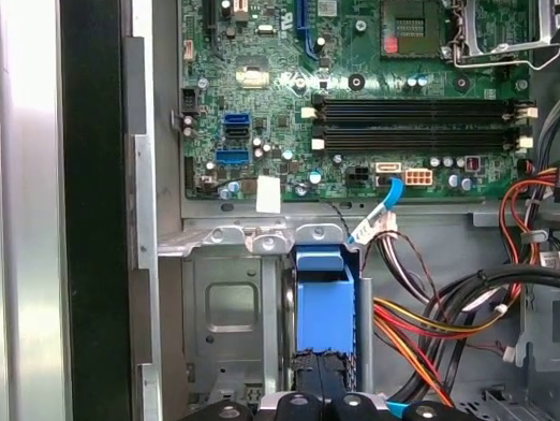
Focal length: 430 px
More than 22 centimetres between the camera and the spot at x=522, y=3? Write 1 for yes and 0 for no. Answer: 1
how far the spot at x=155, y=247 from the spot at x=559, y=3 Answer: 29.4 centimetres
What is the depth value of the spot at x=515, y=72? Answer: 29.1 centimetres
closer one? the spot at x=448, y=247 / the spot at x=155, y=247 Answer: The spot at x=155, y=247
